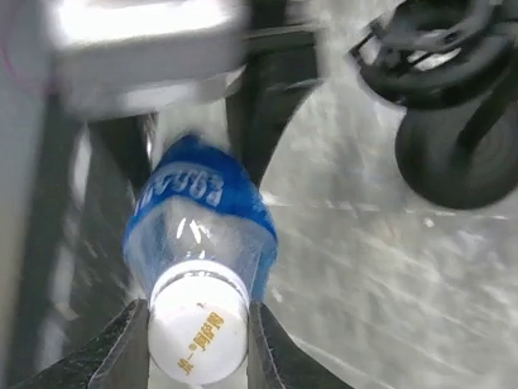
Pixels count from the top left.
* **the white cap seen at <198, 339> fingertip range (centimetres):** 1.0
